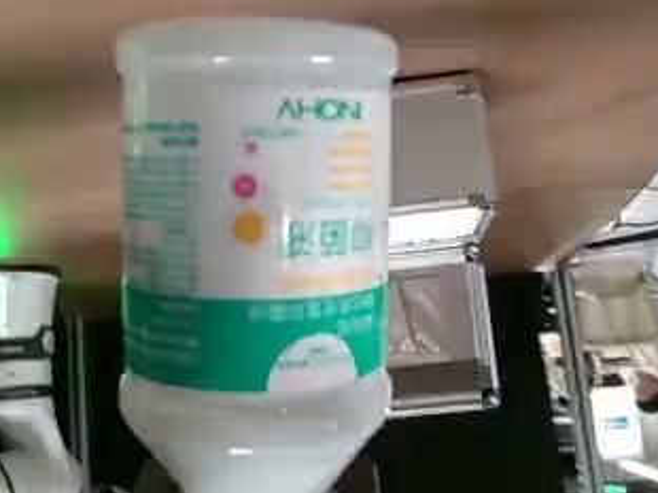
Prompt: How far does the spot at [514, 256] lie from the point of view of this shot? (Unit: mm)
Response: About 1682 mm.

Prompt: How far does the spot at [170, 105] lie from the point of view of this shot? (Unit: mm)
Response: About 120 mm.

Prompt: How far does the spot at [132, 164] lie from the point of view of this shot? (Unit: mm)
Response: About 127 mm.

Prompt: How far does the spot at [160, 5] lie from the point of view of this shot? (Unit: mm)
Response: About 534 mm.

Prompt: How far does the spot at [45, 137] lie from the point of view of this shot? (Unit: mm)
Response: About 750 mm.

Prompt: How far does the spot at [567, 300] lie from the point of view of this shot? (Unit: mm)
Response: About 1936 mm.

